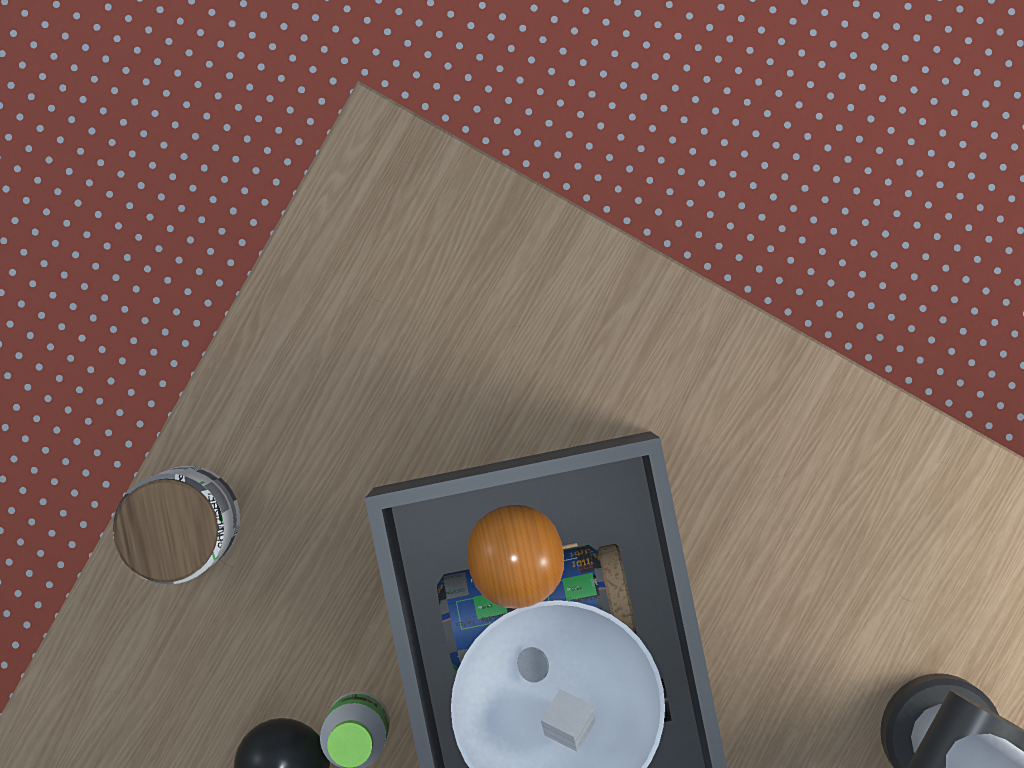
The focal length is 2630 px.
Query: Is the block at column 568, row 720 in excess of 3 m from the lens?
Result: no
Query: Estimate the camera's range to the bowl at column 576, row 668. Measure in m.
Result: That's 1.80 m.
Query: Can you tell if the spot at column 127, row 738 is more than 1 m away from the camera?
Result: yes
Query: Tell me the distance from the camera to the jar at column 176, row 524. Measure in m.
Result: Close to 1.73 m.
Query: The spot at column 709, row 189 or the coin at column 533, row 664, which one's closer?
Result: The nearer one is the coin at column 533, row 664.
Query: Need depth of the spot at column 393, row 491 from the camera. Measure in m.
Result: 1.75 m, roughly.
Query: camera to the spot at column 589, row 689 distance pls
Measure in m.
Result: I'd estimate 1.80 m.
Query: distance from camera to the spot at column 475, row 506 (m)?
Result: It's 1.86 m away.
